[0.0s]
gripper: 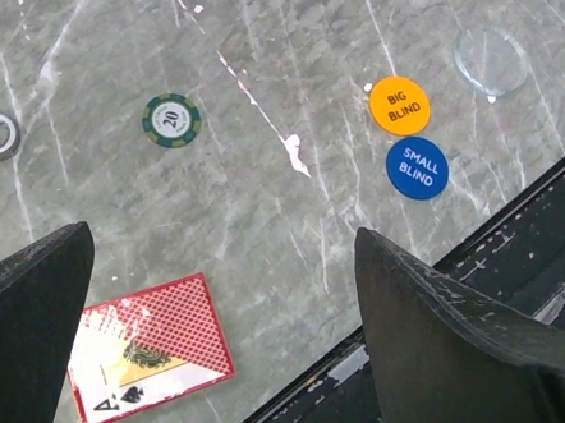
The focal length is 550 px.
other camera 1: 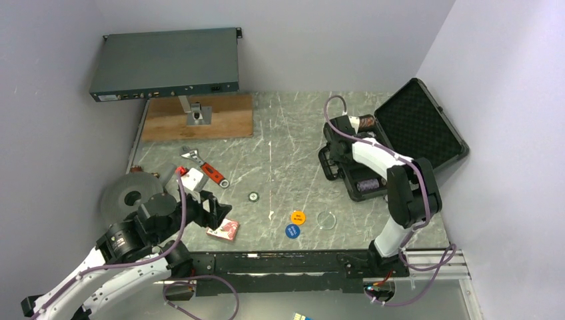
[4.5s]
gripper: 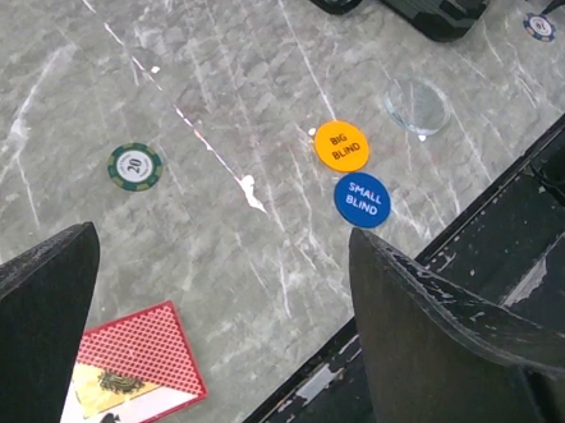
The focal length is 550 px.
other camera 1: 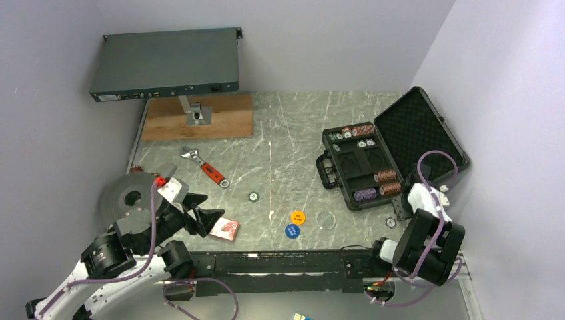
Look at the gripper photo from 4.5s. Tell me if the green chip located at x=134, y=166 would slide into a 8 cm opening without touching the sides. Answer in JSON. {"result": true}
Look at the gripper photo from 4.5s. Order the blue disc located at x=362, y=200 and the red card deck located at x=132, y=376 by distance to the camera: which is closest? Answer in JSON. {"result": "red card deck"}
